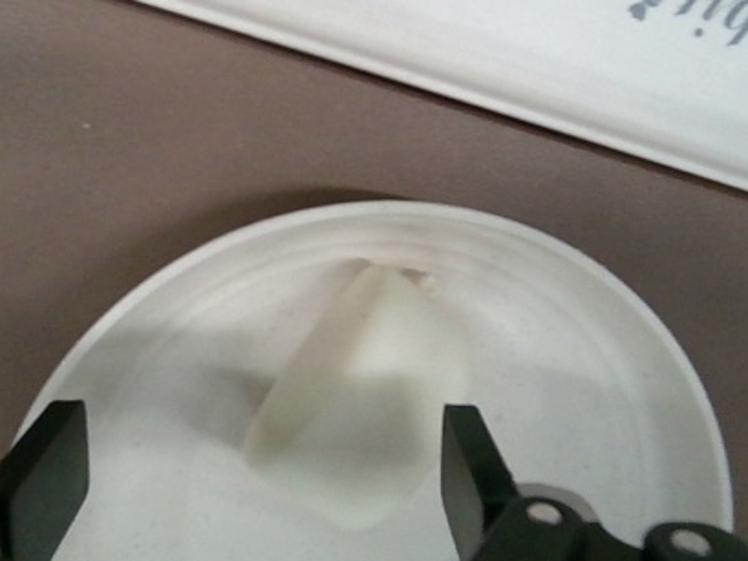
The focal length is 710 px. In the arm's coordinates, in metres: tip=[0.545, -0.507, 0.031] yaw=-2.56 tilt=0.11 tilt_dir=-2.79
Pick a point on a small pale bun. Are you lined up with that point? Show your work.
Small pale bun: at (357, 381)
Going straight down, the gripper lands at: (260, 424)
Offset right in the image ≈ 0.023 m
Offset up in the image ≈ 0.013 m
Image right, in the arm's axes = (cos(yaw), sin(yaw)) = (cos(-2.56), sin(-2.56)) = (-0.836, -0.549)
Image up, in the arm's axes = (-sin(yaw), cos(yaw)) = (0.549, -0.836)
Move = offset right * image right + offset up * image up = 0.023 * (-0.836, -0.549) + 0.013 * (0.549, -0.836) = (-0.012, -0.023) m
Target = tip + move = (0.545, -0.507) + (-0.012, -0.023) = (0.533, -0.530) m
Distance to move = sqrt((-0.012)^2 + (-0.023)^2) = 0.026 m
Lined up (within 0.02 m)? 0.026 >= 0.02, so no
